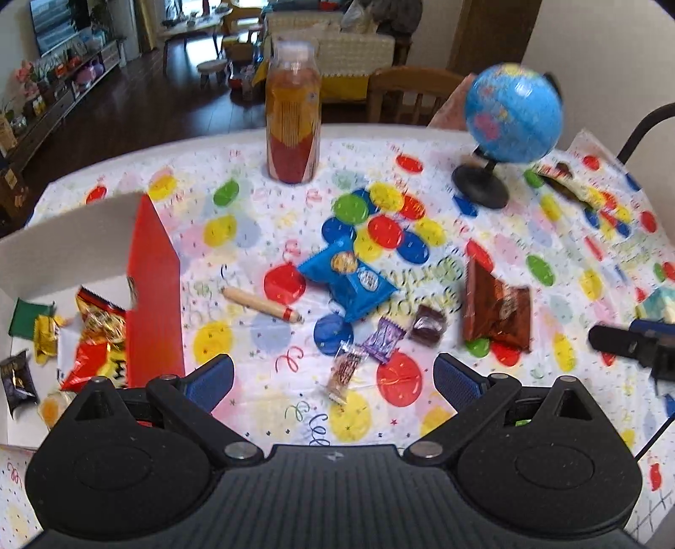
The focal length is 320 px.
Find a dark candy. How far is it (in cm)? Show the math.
Location: (427, 324)
Edge pixels: (422, 344), (435, 309)
Size in pixels = √((435 - 422)² + (344 - 309)²) = 37 px
True size ≈ 3.5 cm
Depth = focal length × true size / size in pixels = 320 × 3.5 / 37 = 30.3 cm
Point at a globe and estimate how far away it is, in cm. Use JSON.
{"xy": [513, 113], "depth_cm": 27.7}
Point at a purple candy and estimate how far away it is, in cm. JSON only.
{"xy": [386, 338], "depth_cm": 28.4}
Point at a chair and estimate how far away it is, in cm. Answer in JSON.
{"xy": [413, 79], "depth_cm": 66.1}
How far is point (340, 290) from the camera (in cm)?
29.6
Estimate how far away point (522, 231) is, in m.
0.393
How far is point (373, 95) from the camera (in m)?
0.694
